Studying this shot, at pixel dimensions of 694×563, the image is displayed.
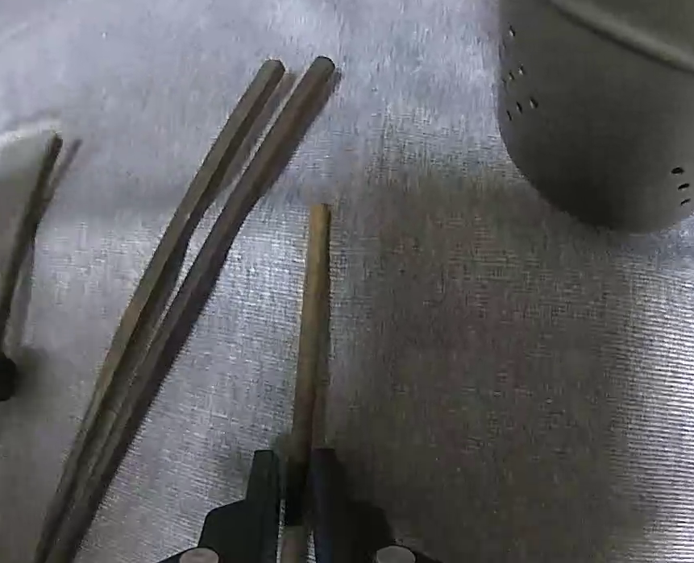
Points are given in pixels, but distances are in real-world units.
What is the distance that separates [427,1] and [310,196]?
0.101 metres

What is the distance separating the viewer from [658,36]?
0.066m

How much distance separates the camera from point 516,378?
0.120 m

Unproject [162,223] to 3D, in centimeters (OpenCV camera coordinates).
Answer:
(-6.3, -2.1, 16.2)

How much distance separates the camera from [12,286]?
0.562ft

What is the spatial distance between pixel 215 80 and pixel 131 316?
101mm

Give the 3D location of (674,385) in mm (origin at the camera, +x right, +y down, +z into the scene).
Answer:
(88, 25, 109)

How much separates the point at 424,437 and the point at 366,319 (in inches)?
1.39

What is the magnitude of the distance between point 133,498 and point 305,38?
0.584 ft

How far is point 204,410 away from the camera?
135mm

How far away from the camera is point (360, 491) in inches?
4.66

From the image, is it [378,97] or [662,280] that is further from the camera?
[378,97]

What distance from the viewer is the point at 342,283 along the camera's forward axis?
13.9 centimetres

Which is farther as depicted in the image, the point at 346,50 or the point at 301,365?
the point at 346,50

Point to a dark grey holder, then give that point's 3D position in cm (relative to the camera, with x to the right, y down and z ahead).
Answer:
(646, 49), at (5.5, -4.3, 7.1)

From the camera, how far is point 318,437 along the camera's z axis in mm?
126

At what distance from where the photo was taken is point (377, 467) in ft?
0.394

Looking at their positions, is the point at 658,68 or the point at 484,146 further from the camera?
the point at 484,146
